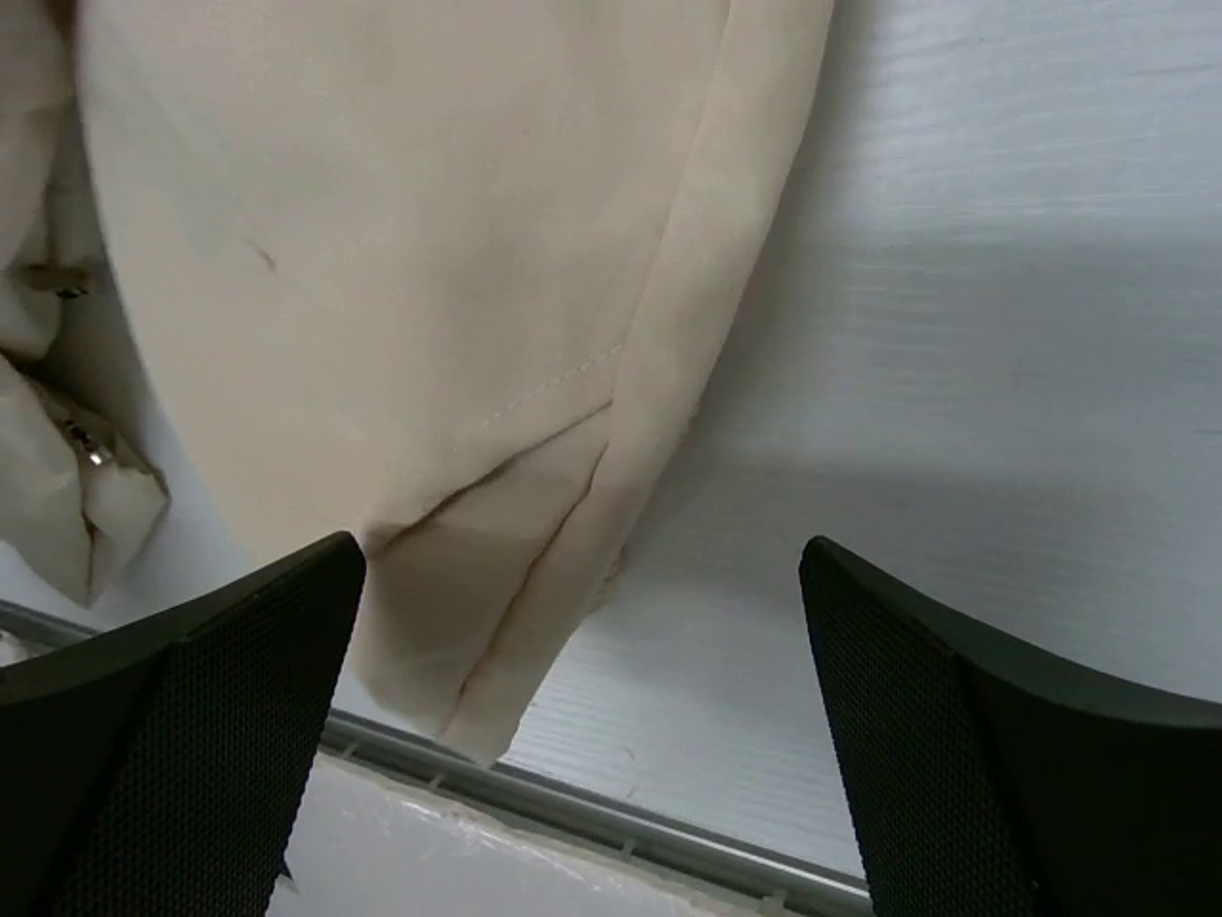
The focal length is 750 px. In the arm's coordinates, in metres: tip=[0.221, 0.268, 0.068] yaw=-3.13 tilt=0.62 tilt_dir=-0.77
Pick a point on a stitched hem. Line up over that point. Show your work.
Stitched hem: at (554, 411)
Where the gripper would land: (607, 526)
Offset right in the image ≈ -0.016 m
Offset up in the image ≈ 0.022 m
Image right, in the arm's axes = (cos(yaw), sin(yaw)) = (cos(-3.13), sin(-3.13)) = (-1.000, -0.012)
Image up, in the arm's axes = (-sin(yaw), cos(yaw)) = (0.012, -1.000)
Move = offset right * image right + offset up * image up = -0.016 * (-1.000, -0.012) + 0.022 * (0.012, -1.000) = (0.016, -0.022) m
Goal = tip + move = (0.221, 0.268) + (0.016, -0.022) = (0.237, 0.246) m
Distance to move = sqrt(0.016^2 + (-0.022)^2) = 0.027 m
Lined up already (within 0.02 m)? 0.027 >= 0.02, so no
